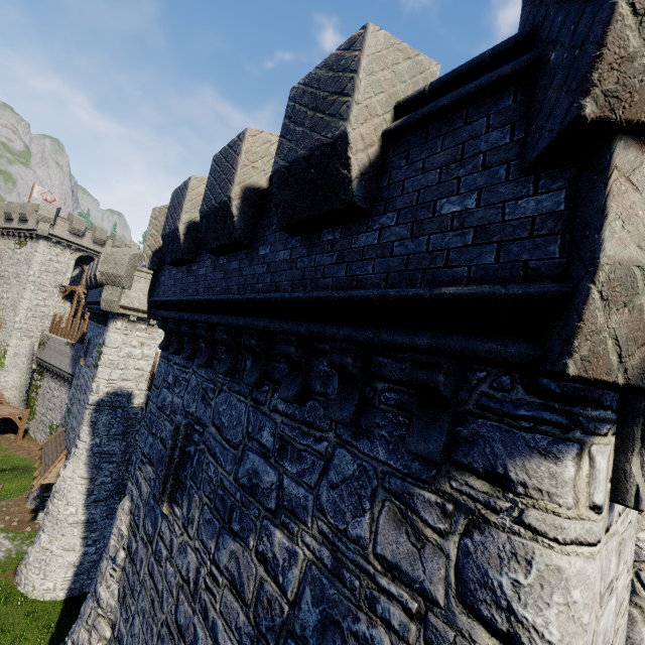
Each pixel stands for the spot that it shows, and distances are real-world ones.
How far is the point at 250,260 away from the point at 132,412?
56.0 feet

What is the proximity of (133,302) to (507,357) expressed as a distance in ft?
62.4

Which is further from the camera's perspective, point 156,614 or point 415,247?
point 156,614

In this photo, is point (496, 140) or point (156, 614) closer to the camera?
point (496, 140)

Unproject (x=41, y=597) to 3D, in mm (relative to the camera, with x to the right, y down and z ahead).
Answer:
(-13265, 12980, 15242)

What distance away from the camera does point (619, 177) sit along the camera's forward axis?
5.59ft

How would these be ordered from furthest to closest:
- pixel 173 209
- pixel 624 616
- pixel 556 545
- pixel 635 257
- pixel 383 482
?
pixel 173 209
pixel 624 616
pixel 383 482
pixel 556 545
pixel 635 257

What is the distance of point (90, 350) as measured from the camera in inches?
807

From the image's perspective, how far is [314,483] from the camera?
12.2ft

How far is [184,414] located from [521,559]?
254 inches

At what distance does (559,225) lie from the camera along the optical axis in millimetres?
1996

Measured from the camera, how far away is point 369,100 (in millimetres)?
3145

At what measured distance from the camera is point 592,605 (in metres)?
2.22

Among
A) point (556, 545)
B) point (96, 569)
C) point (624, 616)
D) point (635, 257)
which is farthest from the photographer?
point (96, 569)

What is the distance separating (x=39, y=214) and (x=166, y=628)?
135 ft

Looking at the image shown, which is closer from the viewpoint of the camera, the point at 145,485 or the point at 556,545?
the point at 556,545

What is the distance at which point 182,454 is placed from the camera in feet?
21.5

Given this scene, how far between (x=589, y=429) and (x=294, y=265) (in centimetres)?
325

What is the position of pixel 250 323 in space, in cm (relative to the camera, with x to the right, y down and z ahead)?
(-107, 1, 478)

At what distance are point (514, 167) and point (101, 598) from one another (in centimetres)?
1159

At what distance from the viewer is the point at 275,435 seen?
4.45 meters

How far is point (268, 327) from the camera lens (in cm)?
439

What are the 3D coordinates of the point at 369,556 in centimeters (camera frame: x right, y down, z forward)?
(44, 219, 301)
